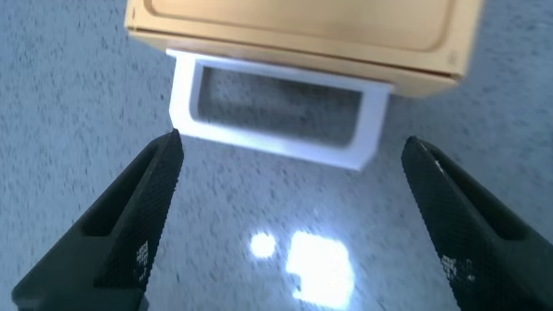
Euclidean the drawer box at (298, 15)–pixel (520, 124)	18 cm
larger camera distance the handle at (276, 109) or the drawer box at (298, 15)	the handle
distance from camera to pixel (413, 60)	15 cm
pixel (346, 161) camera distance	20 cm
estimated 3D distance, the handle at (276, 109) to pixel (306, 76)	5 cm
